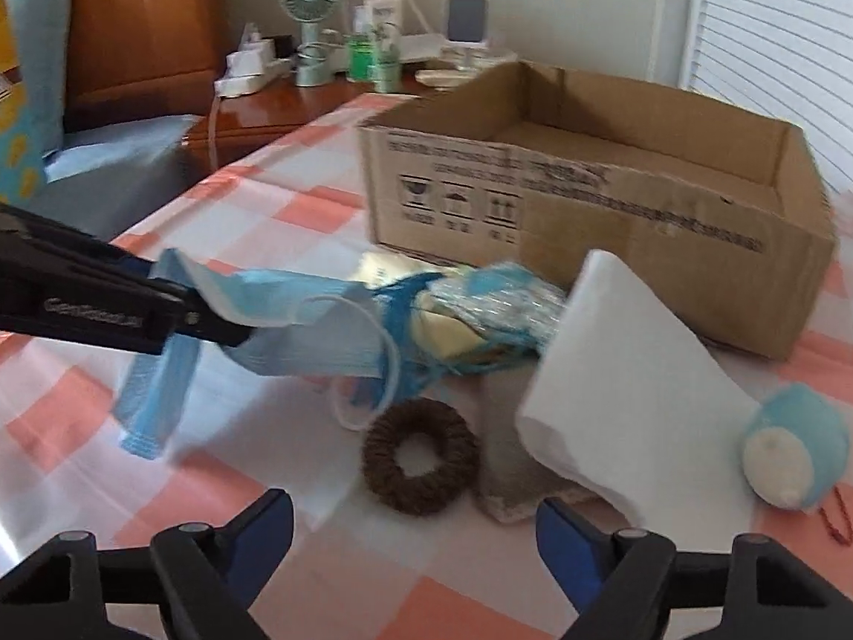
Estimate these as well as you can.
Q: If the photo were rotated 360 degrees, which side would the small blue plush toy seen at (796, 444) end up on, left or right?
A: right
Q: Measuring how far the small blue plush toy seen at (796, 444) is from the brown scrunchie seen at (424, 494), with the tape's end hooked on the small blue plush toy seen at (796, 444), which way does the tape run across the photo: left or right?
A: left
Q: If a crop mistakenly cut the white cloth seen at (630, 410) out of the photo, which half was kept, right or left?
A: left
